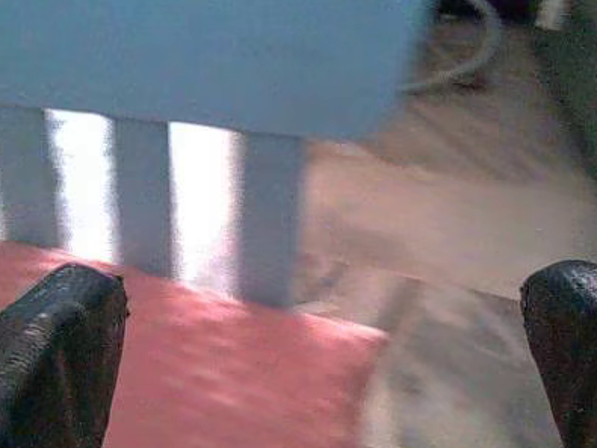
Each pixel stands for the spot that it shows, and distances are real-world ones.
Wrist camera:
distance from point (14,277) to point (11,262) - 20 mm
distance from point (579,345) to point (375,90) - 294 mm
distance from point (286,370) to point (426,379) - 499 mm
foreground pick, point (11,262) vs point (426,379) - point (11,262)
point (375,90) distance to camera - 364 mm
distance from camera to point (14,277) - 386 mm
